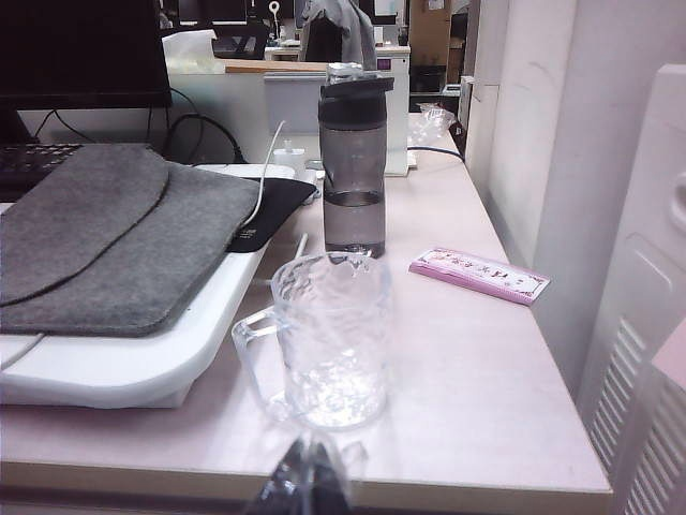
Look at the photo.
To focus on the pink packet at (480, 276) instead of the mug, should a photographer set the lens nearer or farther?
1. nearer
2. farther
-> 2
Should the gripper head right in the camera's view if it wants to get sideways closer to the pink packet at (480, 276)?
1. yes
2. no
-> 1
To set a sponge in the same half of the image as the pink packet at (480, 276), should the robot put it in the left or right half?
1. left
2. right
-> 2
If the gripper always grabs whichever remaining object is closest to the camera, would it grab the grey bottle at (355, 161) earlier than the mug?
1. yes
2. no
-> 2
To slide the white tray at (129, 370) toward the centre of the photo, which side of it should you push on, left or right?
1. left
2. right
-> 1
